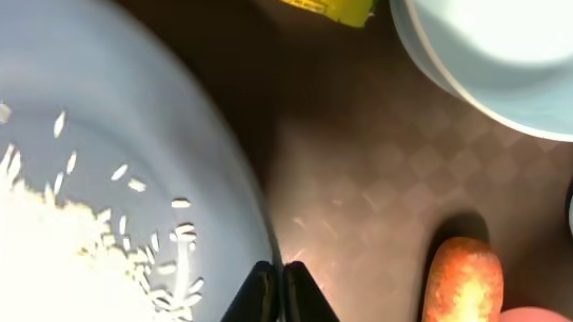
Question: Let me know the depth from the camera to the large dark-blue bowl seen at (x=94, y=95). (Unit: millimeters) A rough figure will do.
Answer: 135

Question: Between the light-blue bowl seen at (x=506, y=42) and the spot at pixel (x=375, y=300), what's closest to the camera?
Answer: light-blue bowl seen at (x=506, y=42)

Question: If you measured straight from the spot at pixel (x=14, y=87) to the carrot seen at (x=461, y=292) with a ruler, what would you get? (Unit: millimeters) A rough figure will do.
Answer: 198

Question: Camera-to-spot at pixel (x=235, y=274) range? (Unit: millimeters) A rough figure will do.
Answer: 146

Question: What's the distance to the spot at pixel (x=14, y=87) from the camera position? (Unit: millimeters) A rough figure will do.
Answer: 132

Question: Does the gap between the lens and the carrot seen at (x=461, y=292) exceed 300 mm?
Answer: no

